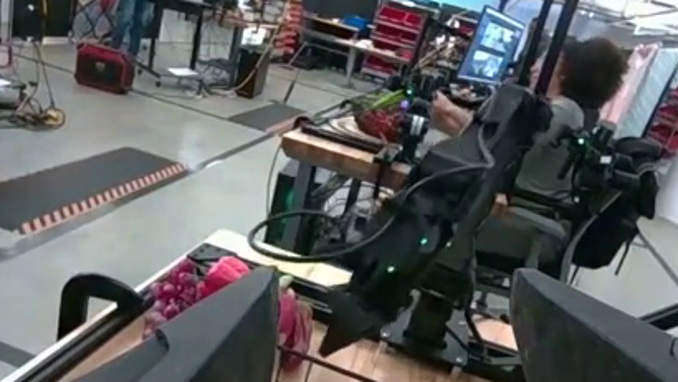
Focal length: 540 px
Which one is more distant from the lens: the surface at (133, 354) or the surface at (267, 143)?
That's the surface at (267, 143).
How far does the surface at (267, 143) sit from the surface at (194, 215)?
~1.58 meters
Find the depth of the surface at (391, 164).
Depth: 1.74 meters.
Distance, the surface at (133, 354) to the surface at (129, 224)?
Approximately 2.76 meters.
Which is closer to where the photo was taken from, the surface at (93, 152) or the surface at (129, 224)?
Should be the surface at (129, 224).
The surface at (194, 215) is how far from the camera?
I'd estimate 2.89 meters.
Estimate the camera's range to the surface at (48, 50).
Depth: 5.16 meters.
